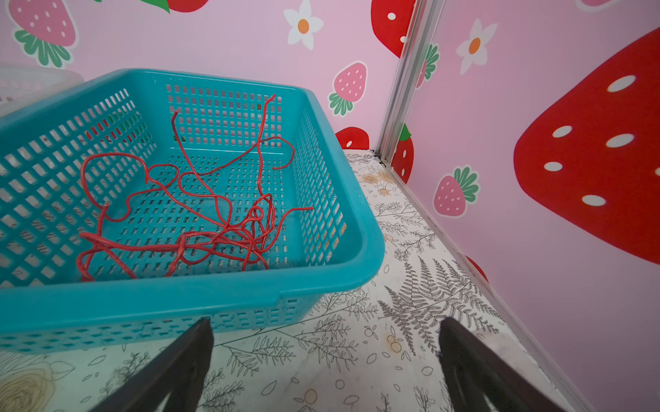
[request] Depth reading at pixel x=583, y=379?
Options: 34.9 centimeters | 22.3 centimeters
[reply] 22.3 centimeters
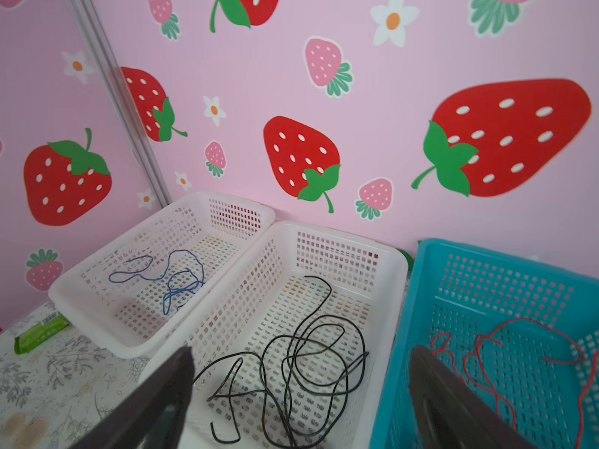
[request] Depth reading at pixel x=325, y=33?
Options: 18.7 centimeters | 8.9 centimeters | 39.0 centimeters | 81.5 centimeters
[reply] 39.0 centimeters
